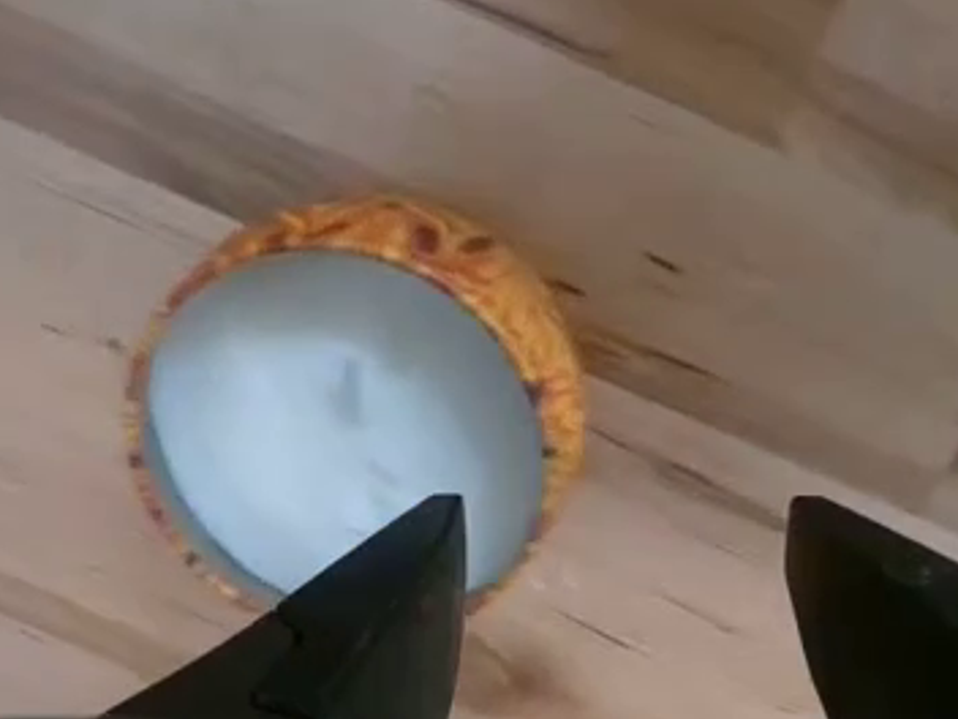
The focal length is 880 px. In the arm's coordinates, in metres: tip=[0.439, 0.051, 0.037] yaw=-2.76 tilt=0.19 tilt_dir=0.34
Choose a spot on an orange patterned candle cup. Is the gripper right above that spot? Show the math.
Orange patterned candle cup: pixel (352, 418)
Spot straight below the gripper: (667, 404)
Offset right in the image ≈ -0.039 m
Offset up in the image ≈ 0.009 m
Image right, in the arm's axes = (cos(yaw), sin(yaw)) = (cos(-2.76), sin(-2.76)) = (-0.928, -0.372)
Image up, in the arm's axes = (-sin(yaw), cos(yaw)) = (0.372, -0.928)
Move = offset right × image right + offset up × image up = -0.039 × (-0.928, -0.372) + 0.009 × (0.372, -0.928) = (0.040, 0.006) m
New position = tip + move = (0.439, 0.051) + (0.040, 0.006) = (0.479, 0.057) m
Distance to move = √(0.040² + 0.006²) = 0.040 m
Lined up (within 0.02 m)? 0.040 ≥ 0.02, so no
